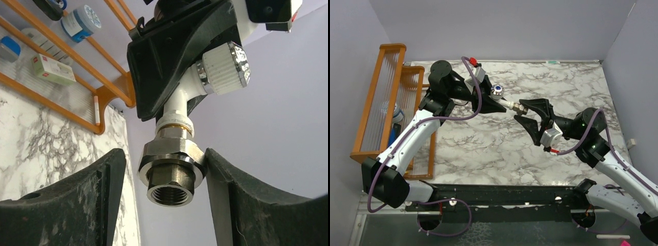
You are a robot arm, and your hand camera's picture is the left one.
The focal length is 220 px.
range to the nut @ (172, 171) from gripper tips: 3.3 cm
